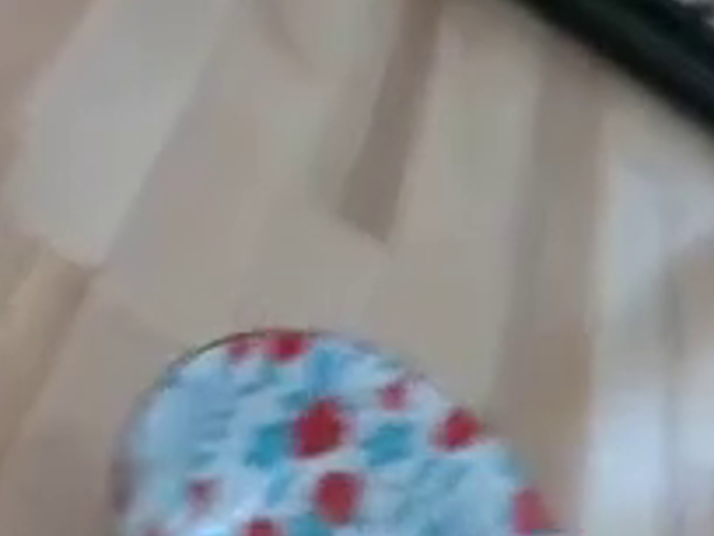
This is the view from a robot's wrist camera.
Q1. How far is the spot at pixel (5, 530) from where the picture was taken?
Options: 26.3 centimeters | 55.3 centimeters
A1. 26.3 centimeters

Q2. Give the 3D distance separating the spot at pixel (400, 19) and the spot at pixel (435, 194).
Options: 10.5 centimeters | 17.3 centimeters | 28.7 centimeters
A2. 10.5 centimeters

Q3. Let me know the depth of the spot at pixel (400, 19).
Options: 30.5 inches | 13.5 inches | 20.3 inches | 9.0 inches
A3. 20.3 inches

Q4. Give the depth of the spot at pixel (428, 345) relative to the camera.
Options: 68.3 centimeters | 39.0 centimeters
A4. 39.0 centimeters

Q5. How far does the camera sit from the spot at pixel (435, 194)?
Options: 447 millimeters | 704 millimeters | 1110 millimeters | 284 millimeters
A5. 447 millimeters

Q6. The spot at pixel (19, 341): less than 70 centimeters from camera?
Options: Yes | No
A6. Yes

